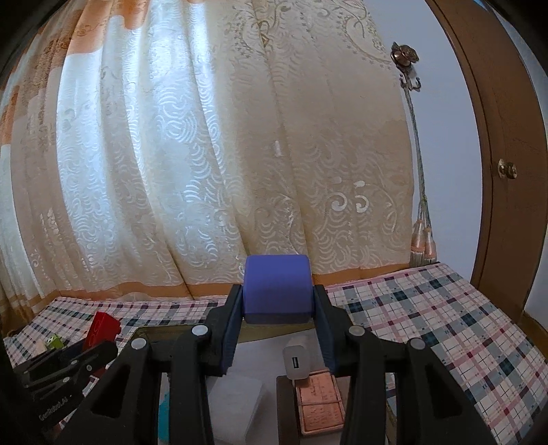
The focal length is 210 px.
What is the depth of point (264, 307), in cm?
10.6
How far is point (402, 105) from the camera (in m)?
0.250
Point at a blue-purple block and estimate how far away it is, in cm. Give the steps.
Location: (278, 292)
Opposite edges: (242, 289), (312, 289)
Apparent size = 312 − 242 = 70 px
True size ≈ 3.8 cm
Depth = focal length × true size / apparent size = 210 × 3.8 / 70 = 11.4 cm
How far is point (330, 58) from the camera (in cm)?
22.7
